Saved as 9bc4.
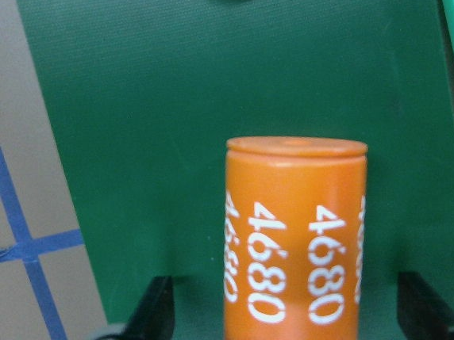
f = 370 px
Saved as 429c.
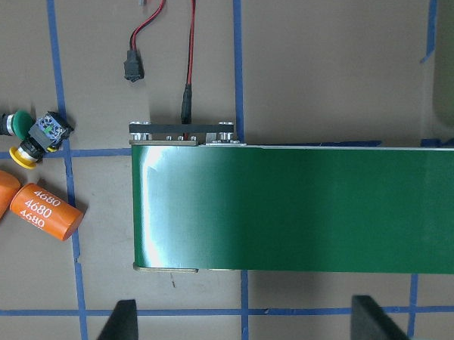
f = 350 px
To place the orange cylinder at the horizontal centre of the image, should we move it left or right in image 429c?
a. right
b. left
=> a
